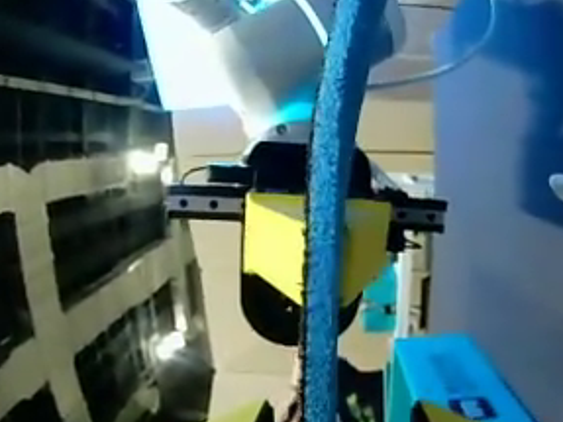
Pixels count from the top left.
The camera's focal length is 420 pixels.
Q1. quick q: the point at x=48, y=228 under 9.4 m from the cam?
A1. yes

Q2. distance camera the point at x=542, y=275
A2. roughly 0.41 m

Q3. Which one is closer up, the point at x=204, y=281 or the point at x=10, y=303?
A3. the point at x=204, y=281

